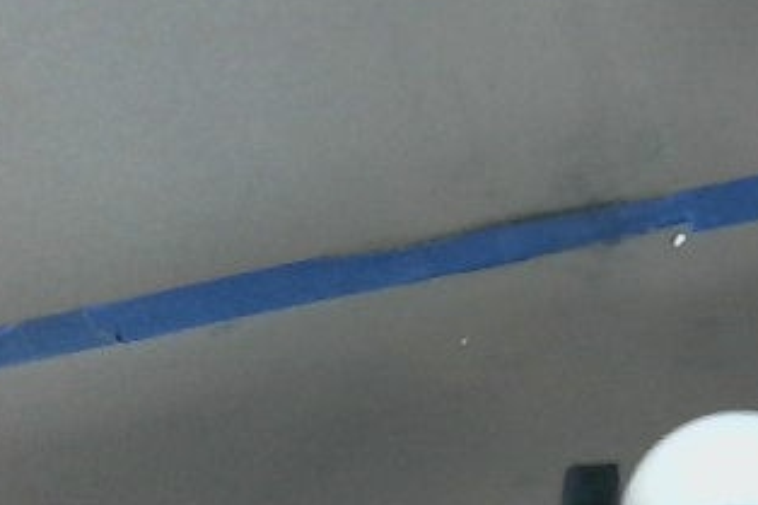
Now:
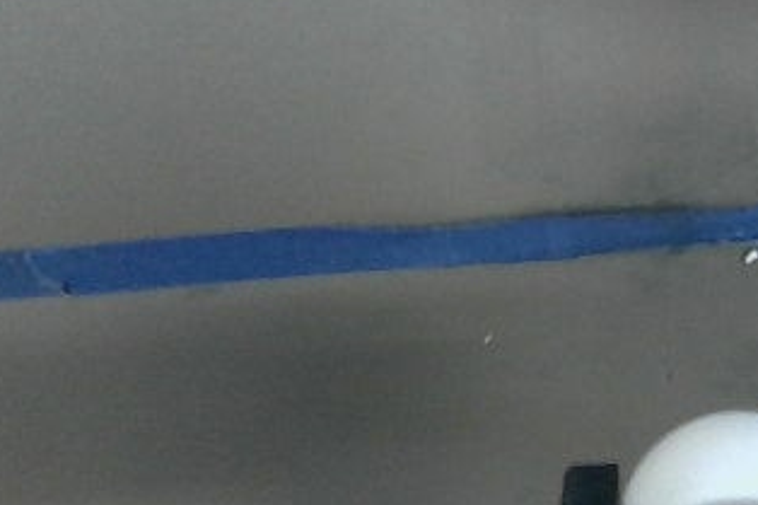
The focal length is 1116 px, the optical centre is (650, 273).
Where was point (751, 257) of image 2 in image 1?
[680, 240]
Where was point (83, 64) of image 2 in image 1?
[107, 149]
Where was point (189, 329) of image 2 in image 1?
[218, 362]
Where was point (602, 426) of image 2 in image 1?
[576, 412]
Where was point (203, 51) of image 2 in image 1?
[197, 126]
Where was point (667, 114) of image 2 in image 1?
[580, 124]
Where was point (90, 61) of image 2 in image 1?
[113, 147]
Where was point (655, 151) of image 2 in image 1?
[576, 157]
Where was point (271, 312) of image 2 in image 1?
[281, 339]
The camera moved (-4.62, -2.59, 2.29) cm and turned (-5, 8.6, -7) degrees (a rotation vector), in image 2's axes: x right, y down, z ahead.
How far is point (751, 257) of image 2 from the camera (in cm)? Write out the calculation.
Match in image 1: (680, 240)
Lens distortion: small
With the camera's turn undone = (680, 240) rotated by (5, -8.6, 7) degrees = (522, 135)
Disparity in x = 522 - 751 = -229 px
Pixels from centre = 522 - 650 = -128 px
Depth = (focal length * move right - pixels from centre * move ahead) / disparity = (1116 * (-4.62) - (-128) * 2.29) / (-229) = (-5155.92 - (-293.12)) / (-229) = -4862.8 / (-229) = 21.2 cm
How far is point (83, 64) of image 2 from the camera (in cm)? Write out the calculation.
Match in image 1: (107, 149)
Lens distortion: small
With the camera's turn undone = (107, 149) rotated by (5, -8.6, 7) degrees = (-102, -51)
Disparity in x = -102 - 83 = -185 px
Pixels from centre = -102 - 650 = -752 px
Depth = (focal length * move right - pixels from centre * move ahead) / disparity = (1116 * (-4.62) - (-752) * 2.29) / (-185) = (-5155.92 - (-1722.08)) / (-185) = -3433.84 / (-185) = 18.6 cm
